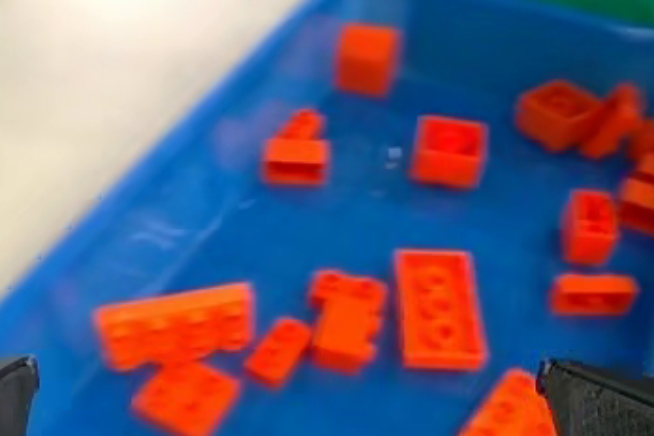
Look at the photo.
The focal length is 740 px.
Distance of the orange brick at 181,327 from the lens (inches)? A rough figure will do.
11 inches

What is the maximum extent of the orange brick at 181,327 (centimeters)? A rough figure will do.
6 centimeters

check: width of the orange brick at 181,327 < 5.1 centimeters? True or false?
true

